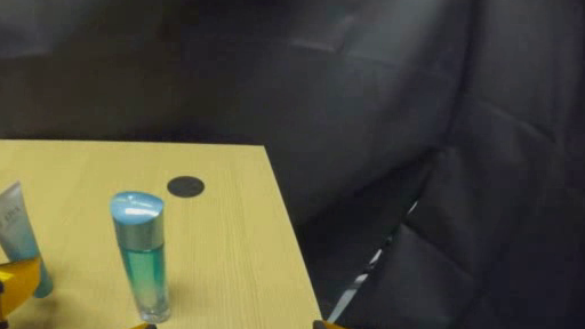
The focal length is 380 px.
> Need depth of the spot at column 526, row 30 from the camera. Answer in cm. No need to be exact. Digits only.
62
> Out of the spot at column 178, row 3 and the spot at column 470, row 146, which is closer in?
spot at column 178, row 3
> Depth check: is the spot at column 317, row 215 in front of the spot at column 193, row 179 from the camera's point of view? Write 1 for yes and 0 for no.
0
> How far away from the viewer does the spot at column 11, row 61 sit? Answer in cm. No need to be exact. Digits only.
55
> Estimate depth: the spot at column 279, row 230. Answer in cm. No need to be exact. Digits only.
54
